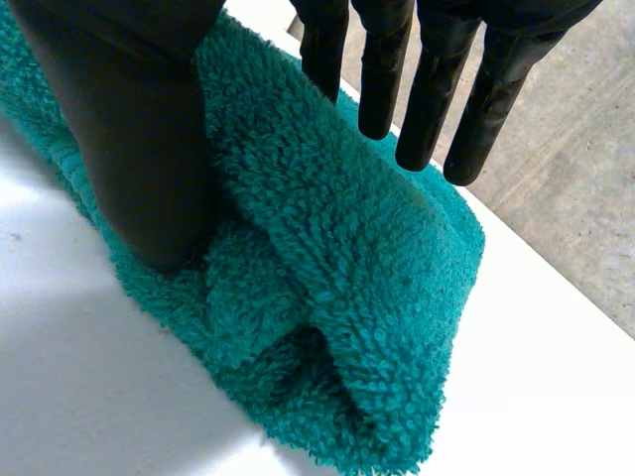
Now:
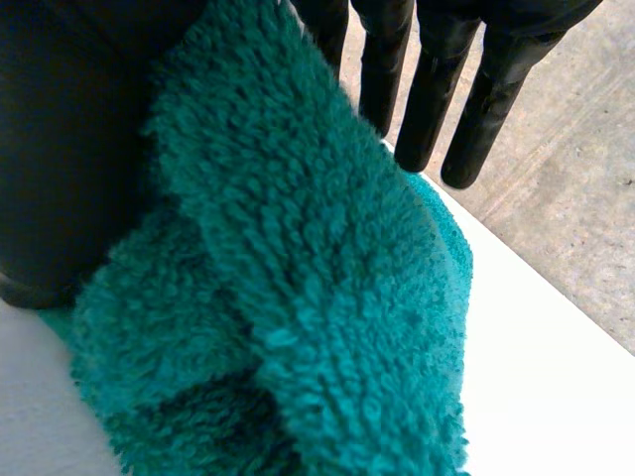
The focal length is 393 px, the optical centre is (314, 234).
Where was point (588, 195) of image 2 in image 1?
[597, 188]
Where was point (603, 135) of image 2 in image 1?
[613, 130]
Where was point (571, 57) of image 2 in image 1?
[585, 54]
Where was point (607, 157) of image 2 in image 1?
[616, 151]
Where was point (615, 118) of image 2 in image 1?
[625, 114]
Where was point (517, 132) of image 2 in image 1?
[530, 126]
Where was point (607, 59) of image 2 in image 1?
[620, 56]
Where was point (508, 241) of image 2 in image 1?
[518, 230]
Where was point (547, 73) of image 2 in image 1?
[561, 70]
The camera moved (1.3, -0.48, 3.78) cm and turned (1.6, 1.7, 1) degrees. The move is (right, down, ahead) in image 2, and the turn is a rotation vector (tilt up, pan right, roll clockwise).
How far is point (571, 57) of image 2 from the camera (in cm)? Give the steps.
In image 1: (585, 54)
Lens distortion: small
With the camera's turn undone = (585, 54) rotated by (-1.6, -1.7, -1) degrees = (562, 66)
Shift in x = 562 − 571 = -9 px, too small to triangulate
Depth by eye ≈ 50.7 cm
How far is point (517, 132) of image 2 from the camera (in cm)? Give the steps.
In image 1: (530, 126)
Lens distortion: small
With the camera's turn undone = (530, 126) rotated by (-1.6, -1.7, -1) degrees = (512, 136)
Shift in x = 512 − 517 = -5 px, too small to triangulate
Depth by eye ≈ 54.7 cm
